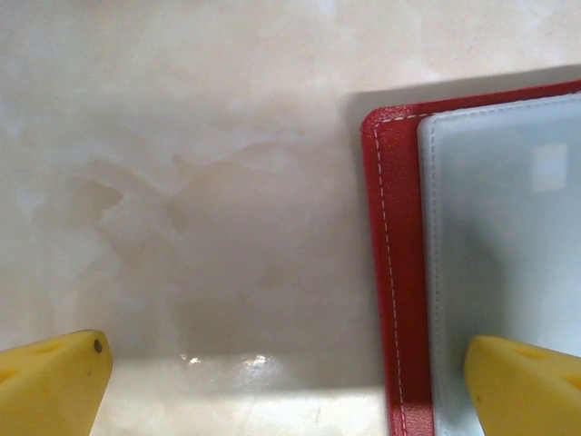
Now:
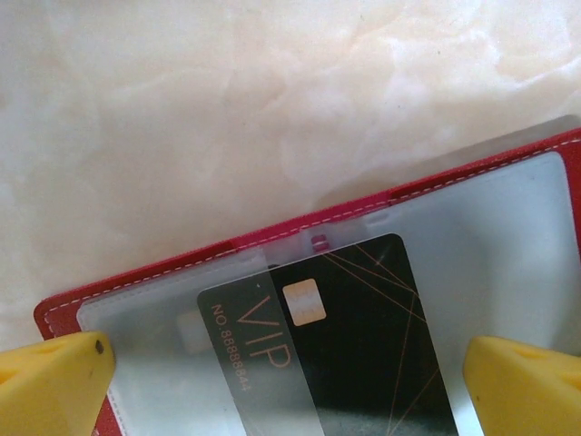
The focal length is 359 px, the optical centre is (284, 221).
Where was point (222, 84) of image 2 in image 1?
out of view
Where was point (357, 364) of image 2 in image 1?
out of view
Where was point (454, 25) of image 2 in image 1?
out of view
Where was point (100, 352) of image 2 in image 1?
on the gripper
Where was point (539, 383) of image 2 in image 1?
on the gripper
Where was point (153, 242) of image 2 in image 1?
[466, 87]
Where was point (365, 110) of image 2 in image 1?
out of view
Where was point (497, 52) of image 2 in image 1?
out of view
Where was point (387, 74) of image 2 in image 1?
out of view
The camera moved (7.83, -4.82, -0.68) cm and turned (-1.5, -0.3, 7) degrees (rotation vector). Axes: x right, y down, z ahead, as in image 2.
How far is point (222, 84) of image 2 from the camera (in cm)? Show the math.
In image 1: out of view, so can't triangulate
Depth by eye ≈ 9.1 cm
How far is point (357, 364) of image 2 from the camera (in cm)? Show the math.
In image 1: out of view, so can't triangulate
Depth by eye ≈ 9.7 cm
